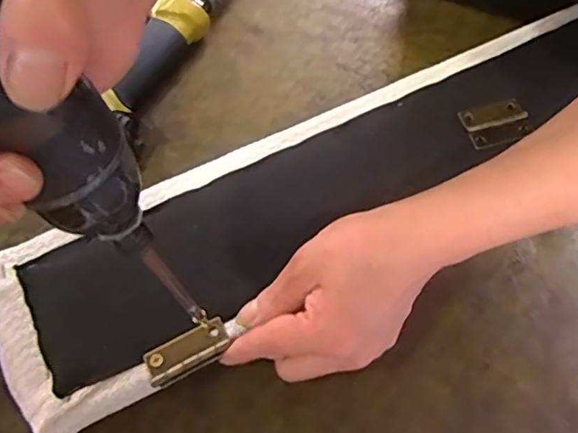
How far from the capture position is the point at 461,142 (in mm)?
415

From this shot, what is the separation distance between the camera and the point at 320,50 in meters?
0.51

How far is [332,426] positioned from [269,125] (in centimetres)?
23.9

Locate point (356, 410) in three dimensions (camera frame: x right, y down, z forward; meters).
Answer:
(0.046, 0.127, 0.373)

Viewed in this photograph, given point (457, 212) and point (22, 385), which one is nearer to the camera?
point (457, 212)

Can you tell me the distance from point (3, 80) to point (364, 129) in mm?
291

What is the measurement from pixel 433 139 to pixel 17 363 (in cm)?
31.5

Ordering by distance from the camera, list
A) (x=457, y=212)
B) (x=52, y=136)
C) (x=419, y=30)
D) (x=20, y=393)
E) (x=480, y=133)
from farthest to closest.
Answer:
(x=419, y=30) > (x=480, y=133) > (x=20, y=393) > (x=457, y=212) > (x=52, y=136)

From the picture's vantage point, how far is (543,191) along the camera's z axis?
302 mm

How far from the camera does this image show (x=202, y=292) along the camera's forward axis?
371 mm

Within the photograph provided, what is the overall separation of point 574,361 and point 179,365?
0.26 metres

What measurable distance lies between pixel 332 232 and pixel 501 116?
18.4 centimetres

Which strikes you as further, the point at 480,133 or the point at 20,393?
the point at 480,133

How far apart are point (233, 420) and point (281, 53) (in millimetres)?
312

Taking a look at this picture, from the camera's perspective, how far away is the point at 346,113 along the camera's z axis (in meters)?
0.43

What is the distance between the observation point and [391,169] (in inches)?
16.19

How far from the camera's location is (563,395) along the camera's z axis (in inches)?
14.49

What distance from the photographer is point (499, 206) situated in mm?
308

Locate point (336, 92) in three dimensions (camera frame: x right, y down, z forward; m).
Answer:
(0.043, -0.110, 0.483)

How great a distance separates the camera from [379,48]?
0.50m

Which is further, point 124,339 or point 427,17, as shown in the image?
point 427,17

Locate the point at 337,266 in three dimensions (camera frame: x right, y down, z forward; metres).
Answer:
(0.029, 0.028, 0.318)

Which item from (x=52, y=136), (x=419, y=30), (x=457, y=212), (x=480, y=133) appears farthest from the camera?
(x=419, y=30)
